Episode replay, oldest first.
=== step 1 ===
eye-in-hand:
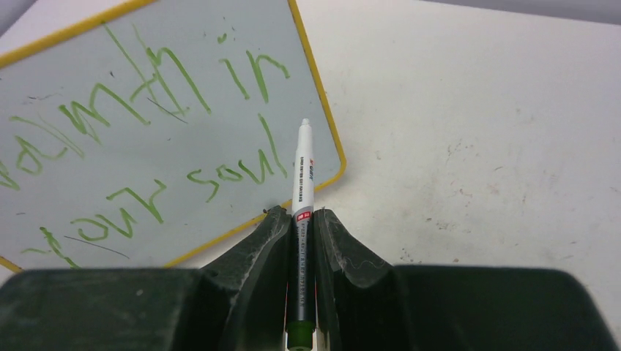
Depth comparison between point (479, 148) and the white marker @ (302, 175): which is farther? Point (479, 148).
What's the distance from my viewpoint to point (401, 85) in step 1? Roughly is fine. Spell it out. Forty centimetres.
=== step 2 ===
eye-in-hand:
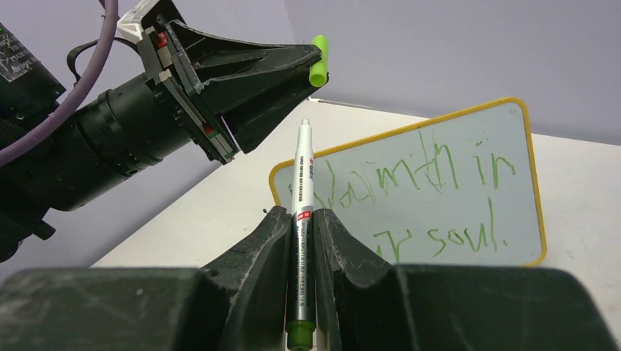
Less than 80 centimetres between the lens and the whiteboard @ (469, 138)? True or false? True.
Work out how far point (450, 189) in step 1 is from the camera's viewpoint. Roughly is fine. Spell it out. Thirty-three centimetres.
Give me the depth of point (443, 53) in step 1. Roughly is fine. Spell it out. Forty-two centimetres.
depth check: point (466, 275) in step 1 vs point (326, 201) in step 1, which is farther Point (326, 201) in step 1.
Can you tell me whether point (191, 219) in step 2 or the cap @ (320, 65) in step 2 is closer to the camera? The cap @ (320, 65) in step 2.
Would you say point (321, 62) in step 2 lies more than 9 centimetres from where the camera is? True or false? True.
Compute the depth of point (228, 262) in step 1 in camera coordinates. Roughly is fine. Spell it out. Eight centimetres.
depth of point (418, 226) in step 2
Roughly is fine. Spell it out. Thirty-seven centimetres.
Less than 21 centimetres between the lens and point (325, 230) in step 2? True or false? True.
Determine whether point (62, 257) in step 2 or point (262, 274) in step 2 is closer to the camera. Point (262, 274) in step 2.
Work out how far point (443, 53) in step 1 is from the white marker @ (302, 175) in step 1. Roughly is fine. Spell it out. Thirty-five centimetres.
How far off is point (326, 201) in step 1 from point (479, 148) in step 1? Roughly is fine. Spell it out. Eighteen centimetres.
